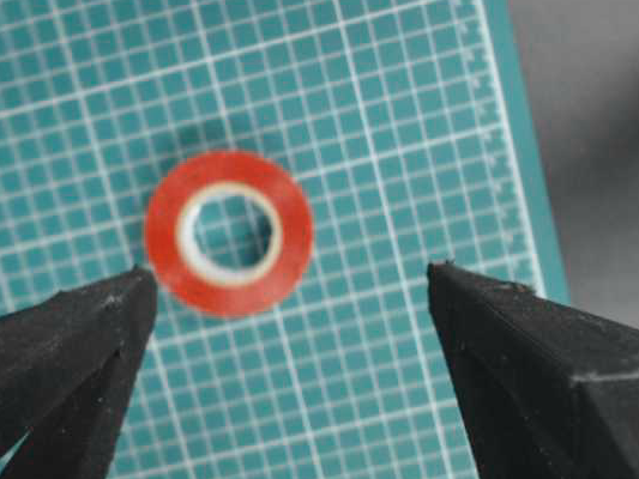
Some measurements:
(1) How far does the camera sit from pixel x=396, y=116, in millimetres? No need to be exact. Leave out the unit.
Solution: 275
(2) When you look at this picture and think about how far things are from the camera, which would you say is nearer, pixel x=548, y=419 or pixel x=335, y=308?
Solution: pixel x=548, y=419
(3) Pixel x=5, y=217 — depth, in millimetres? No need to be exact. Leave out the unit.
Solution: 285
